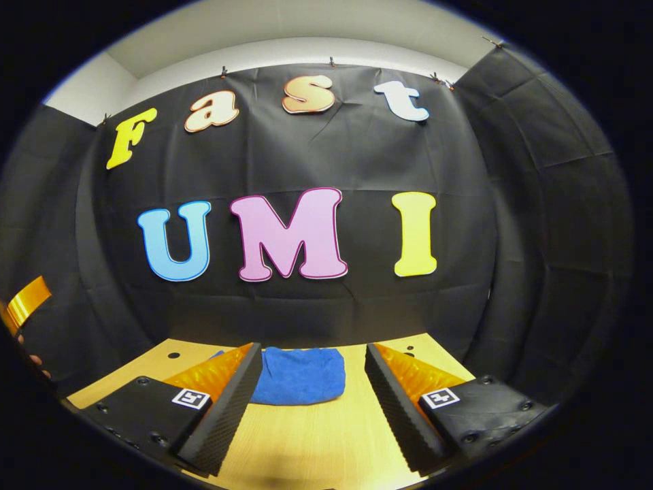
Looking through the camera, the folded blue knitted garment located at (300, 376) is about 54.0 cm away.
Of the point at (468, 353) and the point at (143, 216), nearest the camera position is the point at (143, 216).
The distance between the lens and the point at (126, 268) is 58.4 cm.
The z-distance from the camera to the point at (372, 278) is 70.0 cm.
